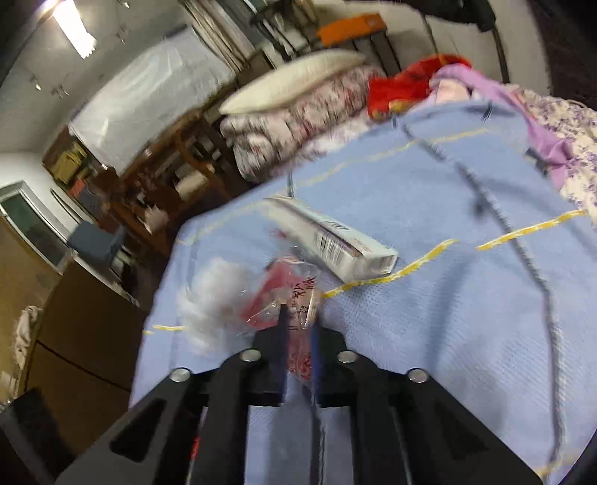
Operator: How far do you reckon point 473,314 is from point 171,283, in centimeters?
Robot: approx. 33.6cm
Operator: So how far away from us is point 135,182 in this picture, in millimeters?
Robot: approx. 663mm
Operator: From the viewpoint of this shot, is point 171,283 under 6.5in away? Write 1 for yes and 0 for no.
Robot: 0
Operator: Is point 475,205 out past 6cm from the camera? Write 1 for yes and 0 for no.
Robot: 1
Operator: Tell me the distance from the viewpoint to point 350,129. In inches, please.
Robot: approx. 27.4in
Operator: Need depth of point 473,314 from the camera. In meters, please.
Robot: approx. 0.094m
